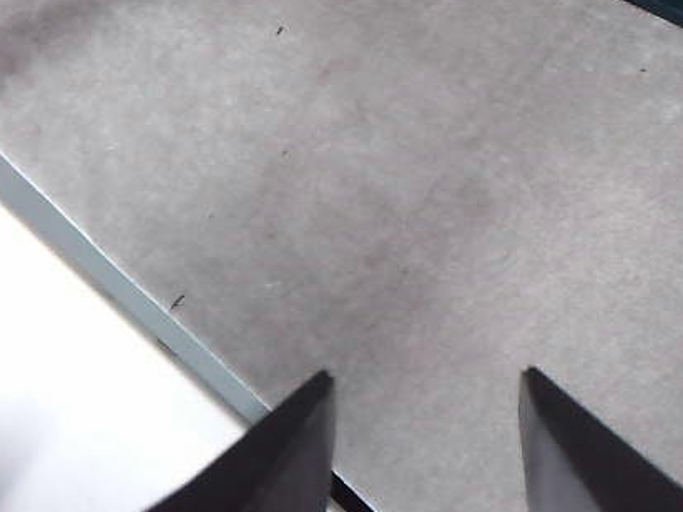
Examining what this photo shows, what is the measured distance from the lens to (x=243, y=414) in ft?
1.152

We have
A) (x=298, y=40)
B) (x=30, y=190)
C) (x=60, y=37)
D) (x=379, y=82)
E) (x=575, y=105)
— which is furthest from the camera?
(x=60, y=37)

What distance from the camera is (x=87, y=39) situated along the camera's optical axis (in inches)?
18.51

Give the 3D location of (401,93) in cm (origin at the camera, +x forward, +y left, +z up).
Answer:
(37.4, -3.0, 8.2)

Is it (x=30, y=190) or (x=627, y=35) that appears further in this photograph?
(x=30, y=190)

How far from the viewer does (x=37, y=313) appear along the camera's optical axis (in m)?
0.410

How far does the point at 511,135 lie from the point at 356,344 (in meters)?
0.121

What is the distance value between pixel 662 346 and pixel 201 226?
9.05 inches

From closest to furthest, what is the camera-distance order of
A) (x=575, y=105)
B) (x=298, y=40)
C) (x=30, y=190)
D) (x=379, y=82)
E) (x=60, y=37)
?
(x=575, y=105) < (x=379, y=82) < (x=298, y=40) < (x=30, y=190) < (x=60, y=37)

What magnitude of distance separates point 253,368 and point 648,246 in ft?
0.609

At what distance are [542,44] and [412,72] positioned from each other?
0.066m

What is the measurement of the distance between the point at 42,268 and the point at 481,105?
0.246 metres

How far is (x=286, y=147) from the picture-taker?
390 millimetres

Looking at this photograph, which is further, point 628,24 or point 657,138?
point 628,24

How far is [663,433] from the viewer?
0.281 meters

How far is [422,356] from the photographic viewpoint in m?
0.327

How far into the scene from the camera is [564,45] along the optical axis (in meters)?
0.350

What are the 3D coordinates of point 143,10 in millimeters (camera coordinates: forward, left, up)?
(461, 118, 148)

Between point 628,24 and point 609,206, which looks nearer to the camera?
point 609,206

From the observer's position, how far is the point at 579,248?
0.315 m

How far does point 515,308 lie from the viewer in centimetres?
31.8

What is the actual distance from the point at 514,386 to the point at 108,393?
0.638 feet

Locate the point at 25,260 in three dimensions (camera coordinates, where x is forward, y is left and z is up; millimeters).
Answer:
(426, 168, -2)
